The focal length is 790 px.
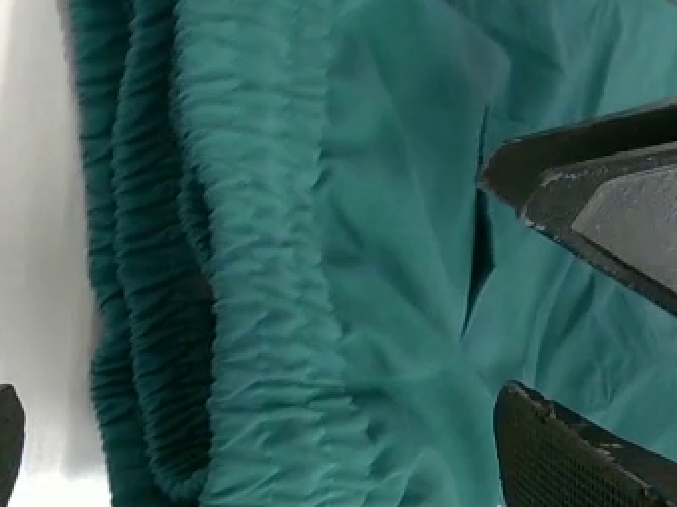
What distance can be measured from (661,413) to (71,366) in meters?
0.345

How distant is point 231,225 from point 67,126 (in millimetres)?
50

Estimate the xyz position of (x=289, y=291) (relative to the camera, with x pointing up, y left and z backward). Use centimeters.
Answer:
(-0.9, 1.2, -18.1)

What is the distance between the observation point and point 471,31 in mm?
257

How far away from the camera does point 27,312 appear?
0.594 feet

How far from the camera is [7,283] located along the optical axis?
177 millimetres

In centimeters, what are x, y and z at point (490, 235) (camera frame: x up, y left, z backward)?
(0.6, -5.5, -30.1)

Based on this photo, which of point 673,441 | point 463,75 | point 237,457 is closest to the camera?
point 237,457

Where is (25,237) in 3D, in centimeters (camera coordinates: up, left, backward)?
(0.4, 7.3, -17.9)

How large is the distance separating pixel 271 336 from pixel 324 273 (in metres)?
0.033

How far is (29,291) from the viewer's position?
0.181m

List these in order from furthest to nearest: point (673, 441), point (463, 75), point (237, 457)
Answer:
point (673, 441) → point (463, 75) → point (237, 457)

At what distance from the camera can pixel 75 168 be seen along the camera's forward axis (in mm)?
188

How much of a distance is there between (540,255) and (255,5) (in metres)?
0.194

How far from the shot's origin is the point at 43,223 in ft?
0.598

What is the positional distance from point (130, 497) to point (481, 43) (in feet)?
0.577

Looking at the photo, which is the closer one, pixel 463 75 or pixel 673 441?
pixel 463 75

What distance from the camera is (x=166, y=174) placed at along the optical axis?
0.593 feet

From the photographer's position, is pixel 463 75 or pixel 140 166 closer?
pixel 140 166

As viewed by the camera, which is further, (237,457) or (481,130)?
(481,130)

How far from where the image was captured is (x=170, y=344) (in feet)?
0.611

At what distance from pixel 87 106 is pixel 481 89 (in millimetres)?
135

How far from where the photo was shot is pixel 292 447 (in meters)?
0.172
